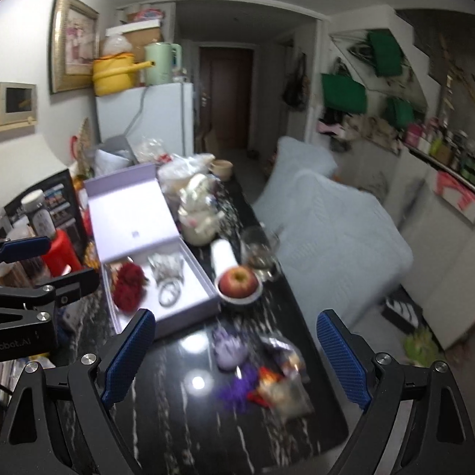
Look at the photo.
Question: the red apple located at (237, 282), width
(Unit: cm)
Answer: 7.7

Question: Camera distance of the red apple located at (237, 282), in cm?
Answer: 44.9

